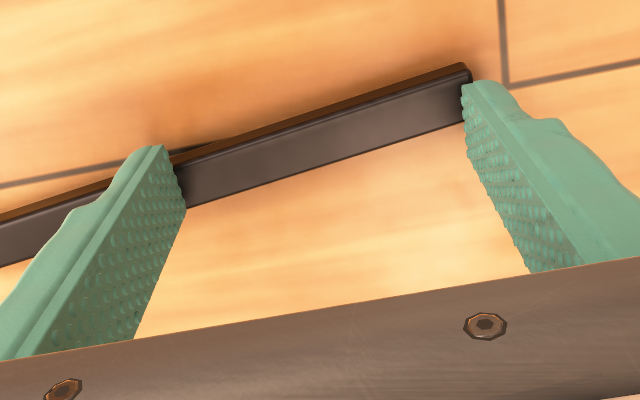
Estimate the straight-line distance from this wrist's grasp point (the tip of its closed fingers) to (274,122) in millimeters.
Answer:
18

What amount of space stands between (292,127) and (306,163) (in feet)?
0.040

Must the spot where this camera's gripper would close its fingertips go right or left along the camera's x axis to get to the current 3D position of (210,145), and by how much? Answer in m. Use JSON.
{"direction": "left", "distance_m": 0.034}

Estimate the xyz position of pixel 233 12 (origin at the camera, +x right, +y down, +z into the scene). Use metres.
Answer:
(-0.025, -0.055, 0.177)

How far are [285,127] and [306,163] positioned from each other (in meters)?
0.013

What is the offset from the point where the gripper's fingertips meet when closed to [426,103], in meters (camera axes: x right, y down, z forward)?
(0.032, -0.013, -0.006)

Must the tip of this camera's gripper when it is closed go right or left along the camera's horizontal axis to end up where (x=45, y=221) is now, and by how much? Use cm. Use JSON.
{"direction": "left", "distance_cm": 8.8}

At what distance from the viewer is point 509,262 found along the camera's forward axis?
219mm

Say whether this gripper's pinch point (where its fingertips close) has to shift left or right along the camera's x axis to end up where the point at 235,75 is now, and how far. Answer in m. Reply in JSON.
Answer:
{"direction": "left", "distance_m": 0.025}

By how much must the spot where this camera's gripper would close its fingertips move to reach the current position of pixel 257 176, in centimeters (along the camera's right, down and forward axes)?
(-1.9, 0.8, 0.5)

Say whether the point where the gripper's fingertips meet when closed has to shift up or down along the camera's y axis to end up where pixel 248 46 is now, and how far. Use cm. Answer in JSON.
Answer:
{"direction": "up", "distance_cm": 3.1}

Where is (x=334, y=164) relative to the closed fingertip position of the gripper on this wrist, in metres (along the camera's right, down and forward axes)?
(0.006, 0.003, 0.015)

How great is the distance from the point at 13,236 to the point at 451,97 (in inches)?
5.79

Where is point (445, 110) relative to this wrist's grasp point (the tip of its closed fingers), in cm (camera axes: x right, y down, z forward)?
(3.8, -1.2, -0.5)

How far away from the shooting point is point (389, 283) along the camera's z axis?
223mm

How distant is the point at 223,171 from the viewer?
0.619 feet

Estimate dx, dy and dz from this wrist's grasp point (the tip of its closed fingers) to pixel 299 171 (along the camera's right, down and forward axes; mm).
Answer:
(-6, 6, 4)

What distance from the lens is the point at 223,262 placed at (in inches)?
8.58

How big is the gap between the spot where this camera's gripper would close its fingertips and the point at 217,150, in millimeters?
31

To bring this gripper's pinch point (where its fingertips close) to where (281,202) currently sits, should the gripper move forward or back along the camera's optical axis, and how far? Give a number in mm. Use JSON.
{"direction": "forward", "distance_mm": 21}
